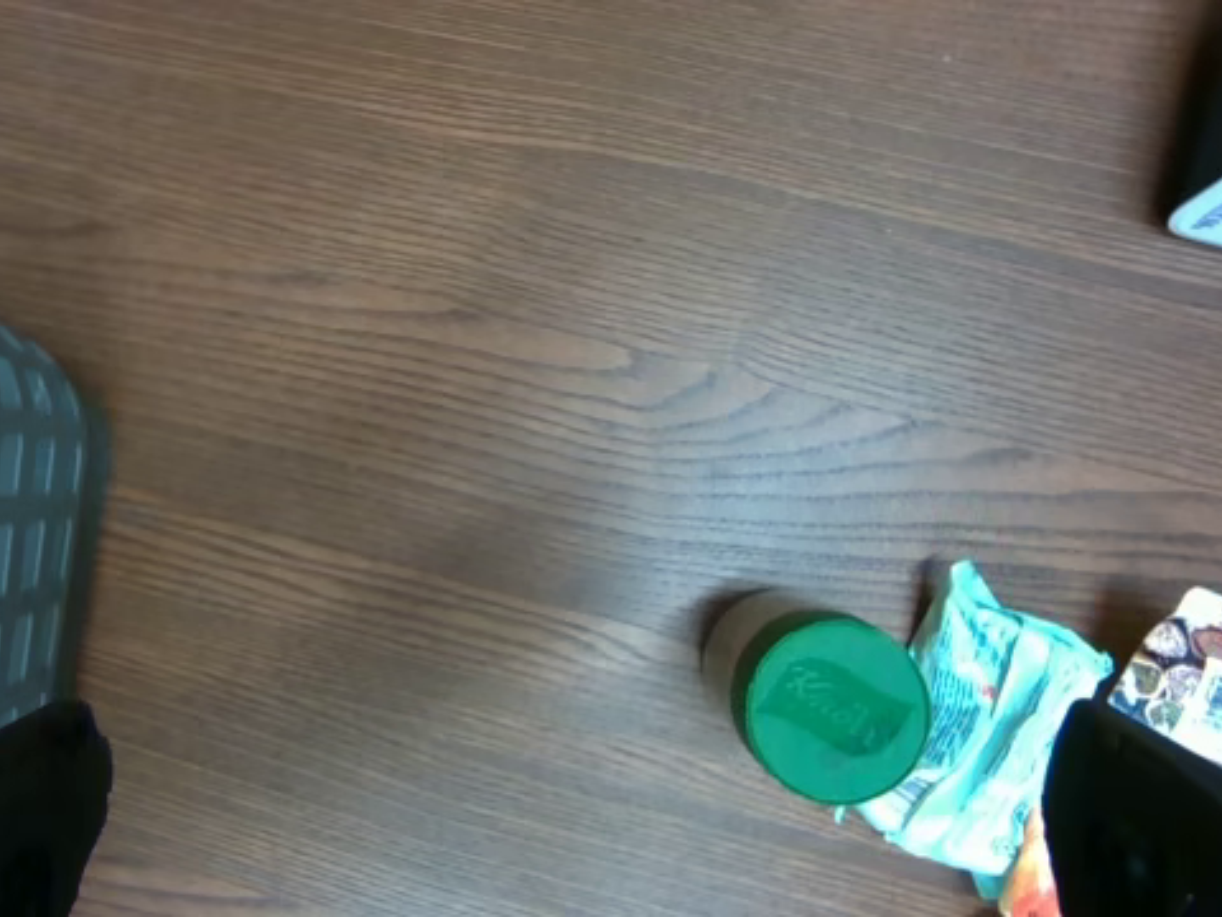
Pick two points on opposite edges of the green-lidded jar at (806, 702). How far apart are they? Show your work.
Actual span ≈ 6.3 cm
Endpoints: (755, 754), (879, 630)
Apparent span = sqrt((879 - 755)^2 + (754 - 630)^2) = 175 px
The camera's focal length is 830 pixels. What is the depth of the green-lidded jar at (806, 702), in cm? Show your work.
Depth = focal length * actual span / apparent span = 830 * 6.3 / 175 = 29.9 cm
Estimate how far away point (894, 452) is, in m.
0.377
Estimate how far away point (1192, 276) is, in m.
0.376
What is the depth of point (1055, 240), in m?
0.379
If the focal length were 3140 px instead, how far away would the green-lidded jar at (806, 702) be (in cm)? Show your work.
Depth = focal length * actual span / apparent span = 3140 * 6.3 / 175 = 113.0 cm
